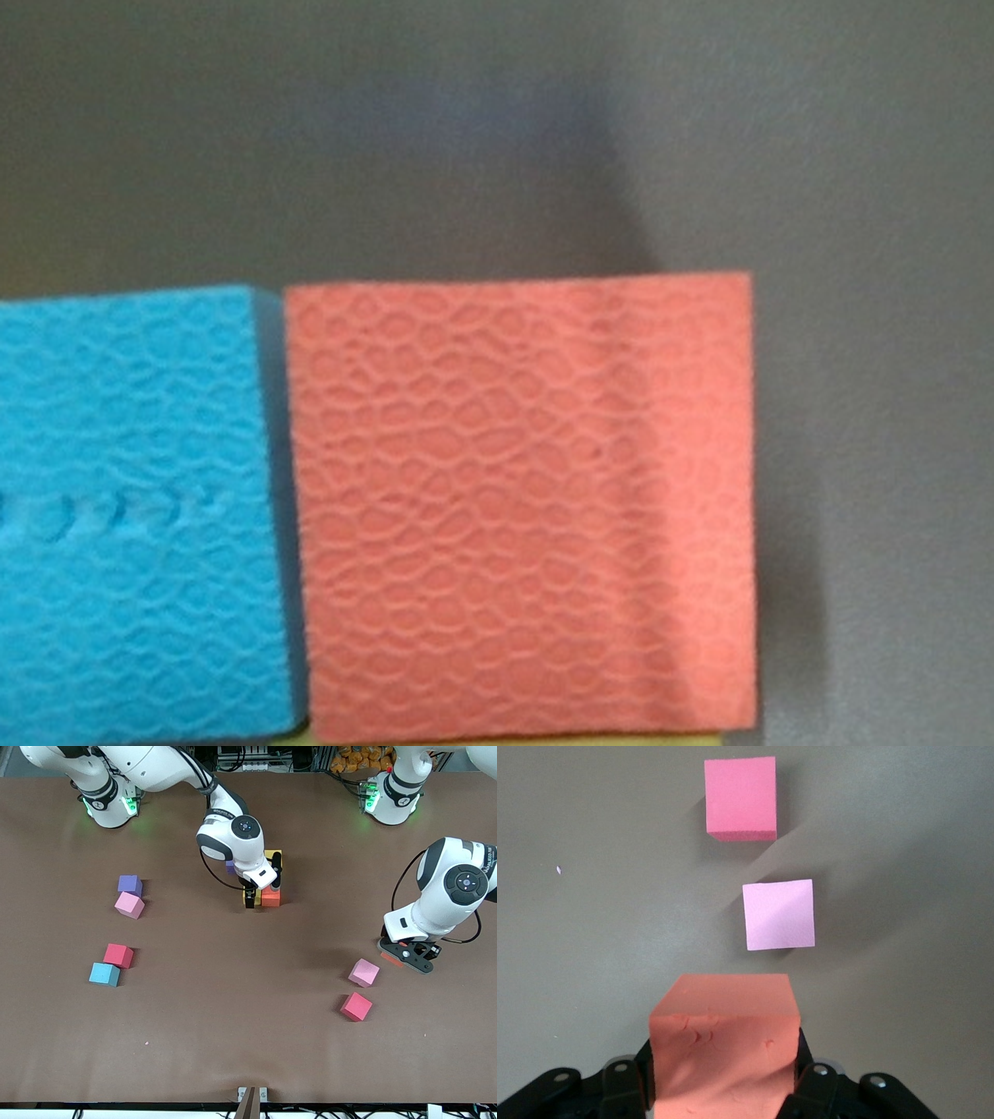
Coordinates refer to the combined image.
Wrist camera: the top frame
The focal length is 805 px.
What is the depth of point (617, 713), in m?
0.105
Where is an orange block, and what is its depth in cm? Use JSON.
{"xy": [522, 506], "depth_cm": 10.3}
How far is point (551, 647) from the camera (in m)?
0.104
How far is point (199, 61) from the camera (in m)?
0.158
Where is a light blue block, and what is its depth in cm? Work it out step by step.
Location: (108, 527)
Edges: (98, 296), (125, 743)
Span in the image = √((125 - 98)² + (743 - 296)²) = 448 px
True span ≈ 5.8 cm
Distance from the camera = focal length · true span / span in the image = 805 · 5.8 / 448 = 10.4 cm
